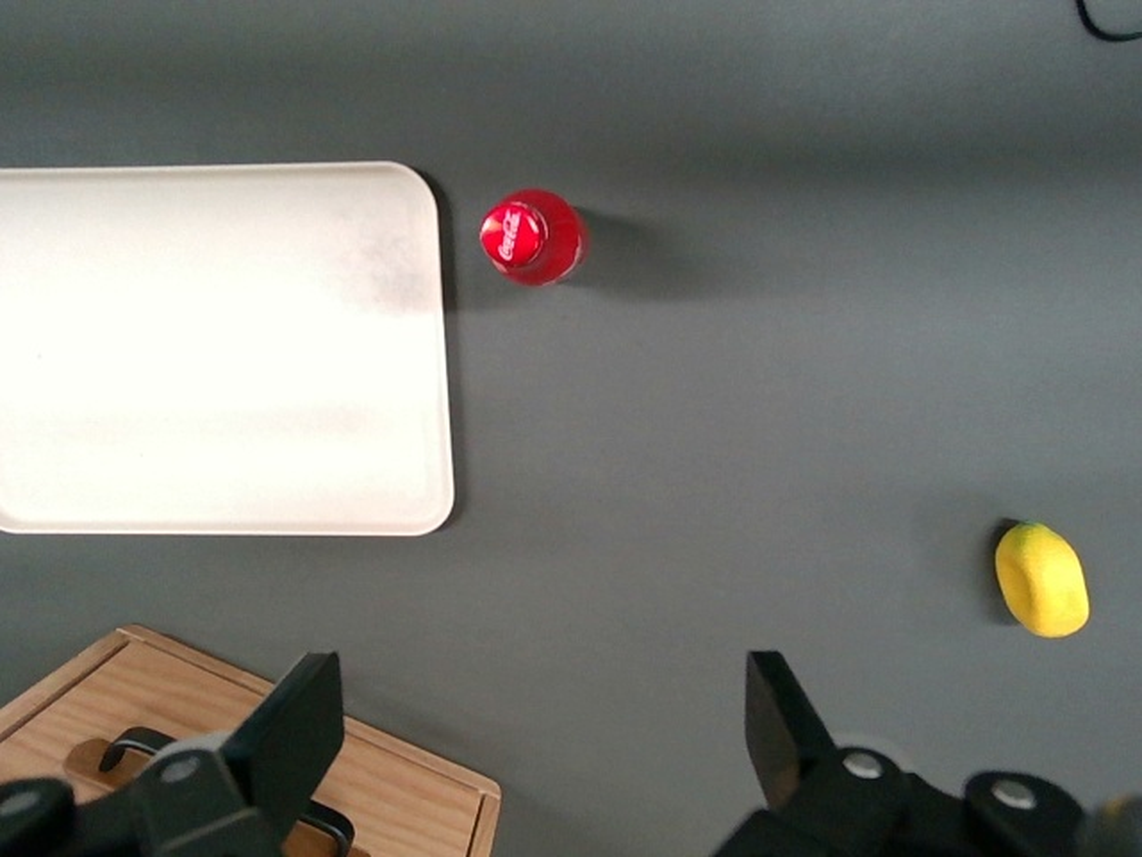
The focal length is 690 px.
Would the wooden two-drawer cabinet @ [397, 784] need to be nudged right or left to be horizontally centred in the image?
1: left 2: right
2
Which way across the photo must the coke bottle be dragged so that it reaches the yellow lemon? Choose right or left.
1: right 2: left
1
Getting the wooden two-drawer cabinet @ [397, 784] to the cream tray @ [213, 349] means moving it which way on screen, right or left?
1: left 2: right
1
Relative to the cream tray @ [213, 349], is the yellow lemon up or down in the image?
1: up 2: down
2
Suppose the fingers open to 84 millimeters. Is the yellow lemon too wide to slip between them?
1: No 2: Yes
1
When the wooden two-drawer cabinet @ [397, 784] is the comparison point, does the coke bottle sit closer to the camera or farther from it?
1: closer 2: farther
1
Relative to where the cream tray @ [213, 349] is in the frame, is the wooden two-drawer cabinet @ [397, 784] up or down?
1: up 2: down
2
